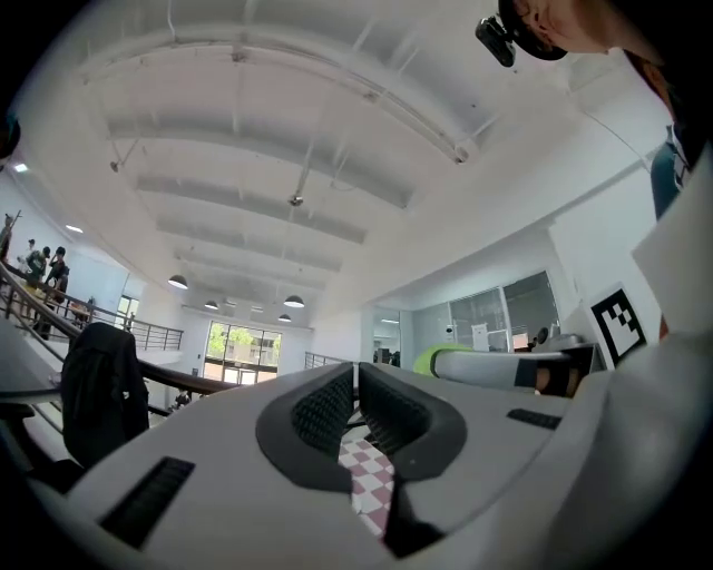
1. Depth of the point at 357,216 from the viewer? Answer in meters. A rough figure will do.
3.5 m
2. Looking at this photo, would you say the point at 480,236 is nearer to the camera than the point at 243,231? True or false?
True
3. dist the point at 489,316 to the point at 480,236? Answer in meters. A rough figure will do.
2.4 m
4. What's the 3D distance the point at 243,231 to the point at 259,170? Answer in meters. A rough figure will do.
2.0 m
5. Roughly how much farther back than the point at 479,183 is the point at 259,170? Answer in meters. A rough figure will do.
0.8 m
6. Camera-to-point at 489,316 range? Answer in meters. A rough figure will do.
3.0 m
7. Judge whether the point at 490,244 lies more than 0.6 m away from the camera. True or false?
True
